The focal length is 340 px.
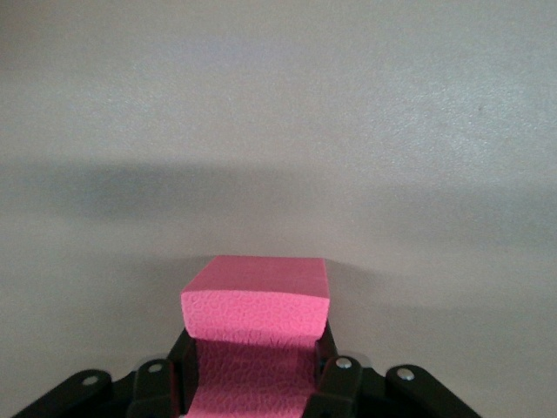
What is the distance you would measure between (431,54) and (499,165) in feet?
0.218

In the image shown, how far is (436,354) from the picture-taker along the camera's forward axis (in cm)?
19.1

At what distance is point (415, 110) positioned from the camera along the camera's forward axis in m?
0.171

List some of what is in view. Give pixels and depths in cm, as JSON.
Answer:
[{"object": "deep pink block", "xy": [257, 300], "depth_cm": 12.8}]

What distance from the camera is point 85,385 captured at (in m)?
0.103

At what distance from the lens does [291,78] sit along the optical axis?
0.172 metres

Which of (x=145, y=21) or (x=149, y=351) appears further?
(x=149, y=351)

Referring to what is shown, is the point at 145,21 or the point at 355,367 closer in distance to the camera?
the point at 355,367

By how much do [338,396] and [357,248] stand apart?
0.100 meters

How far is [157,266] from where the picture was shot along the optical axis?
194 millimetres

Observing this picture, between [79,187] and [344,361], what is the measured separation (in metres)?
0.168

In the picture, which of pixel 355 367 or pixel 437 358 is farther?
pixel 437 358

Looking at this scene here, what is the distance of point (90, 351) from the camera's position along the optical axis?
20.7 centimetres

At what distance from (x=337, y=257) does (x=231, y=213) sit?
0.063m

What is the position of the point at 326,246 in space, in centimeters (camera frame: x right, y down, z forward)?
(2.5, 2.0, 18.5)

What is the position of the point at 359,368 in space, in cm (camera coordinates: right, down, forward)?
(2.6, 5.3, 11.3)

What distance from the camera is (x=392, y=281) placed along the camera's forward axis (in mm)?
186

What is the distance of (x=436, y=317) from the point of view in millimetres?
187
